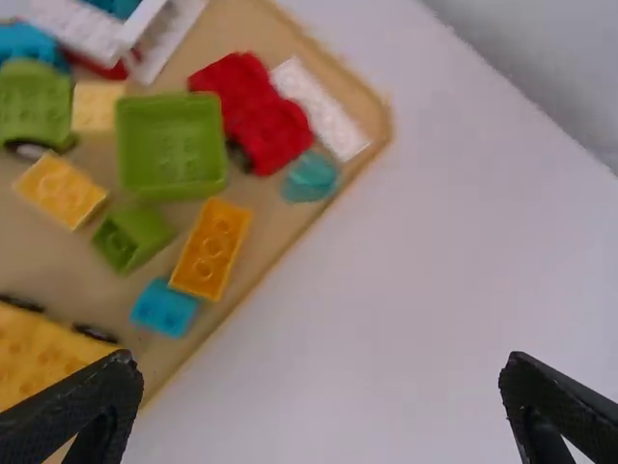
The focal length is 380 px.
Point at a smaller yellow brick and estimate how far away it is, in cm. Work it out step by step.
Location: (61, 188)
Endpoints: (29, 168), (94, 214)
Size in the image = √((94 − 29)² + (214 − 168)²) = 80 px
True size ≈ 5.1 cm
Distance = focal length × true size ÷ size in the image = 380 × 5.1 ÷ 80 = 24.2 cm
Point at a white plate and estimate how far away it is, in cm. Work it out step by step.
Location: (321, 108)
Endpoints: (280, 63), (357, 154)
Size in the image = √((357 − 280)² + (154 − 63)²) = 119 px
True size ≈ 9.8 cm
Distance = focal length × true size ÷ size in the image = 380 × 9.8 ÷ 119 = 31.3 cm
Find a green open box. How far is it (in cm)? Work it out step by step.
Location: (172, 145)
Endpoints: (167, 93), (176, 200)
Size in the image = √((176 − 167)² + (200 − 93)²) = 107 px
True size ≈ 7.0 cm
Distance = focal length × true size ÷ size in the image = 380 × 7.0 ÷ 107 = 24.9 cm
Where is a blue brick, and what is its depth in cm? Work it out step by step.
Location: (165, 307)
Endpoints: (140, 294), (189, 325)
Size in the image = √((189 − 140)² + (325 − 294)²) = 58 px
True size ≈ 3.5 cm
Distance = focal length × true size ÷ size in the image = 380 × 3.5 ÷ 58 = 22.9 cm
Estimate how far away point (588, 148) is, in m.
0.391
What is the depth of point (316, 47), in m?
0.325
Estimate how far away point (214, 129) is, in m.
0.253
